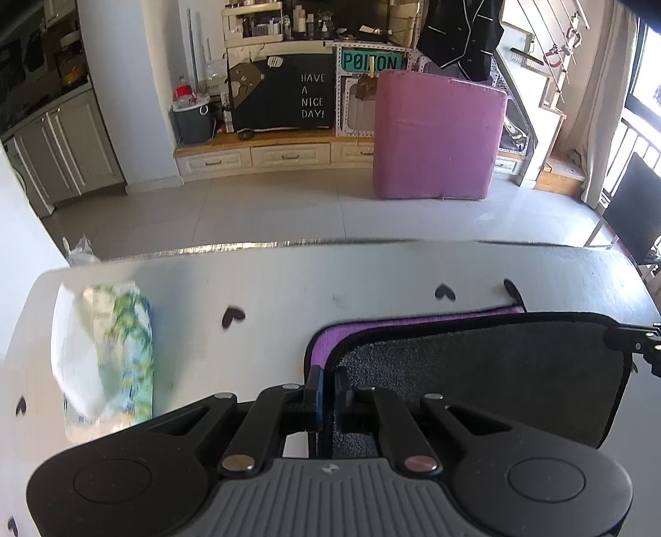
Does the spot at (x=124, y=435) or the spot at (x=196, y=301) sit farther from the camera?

the spot at (x=196, y=301)

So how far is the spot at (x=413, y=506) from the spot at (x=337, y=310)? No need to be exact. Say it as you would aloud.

twelve inches

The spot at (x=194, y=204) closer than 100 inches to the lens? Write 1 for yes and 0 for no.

1

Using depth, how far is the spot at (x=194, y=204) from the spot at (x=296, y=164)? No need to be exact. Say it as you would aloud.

twenty-six inches

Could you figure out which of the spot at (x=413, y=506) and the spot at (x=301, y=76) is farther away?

the spot at (x=301, y=76)

